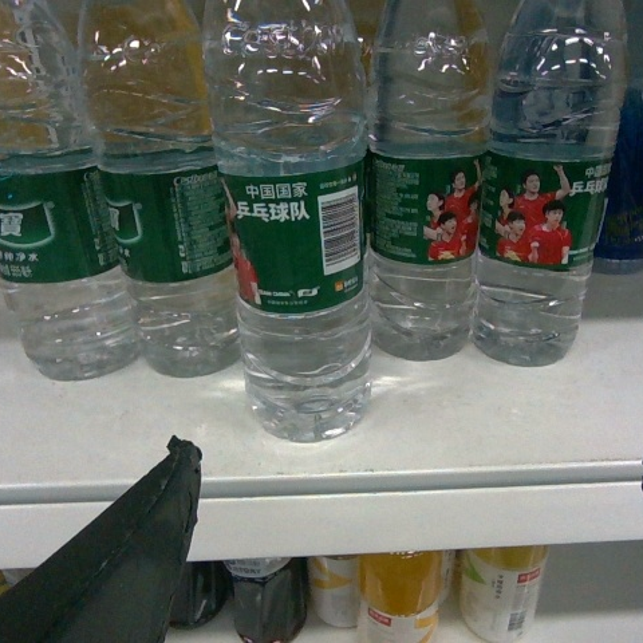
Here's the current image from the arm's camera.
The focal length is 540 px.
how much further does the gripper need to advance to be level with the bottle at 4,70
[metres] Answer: 0.176 metres
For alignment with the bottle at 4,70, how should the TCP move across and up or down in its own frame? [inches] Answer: 6.6 inches to the left and 2.1 inches up
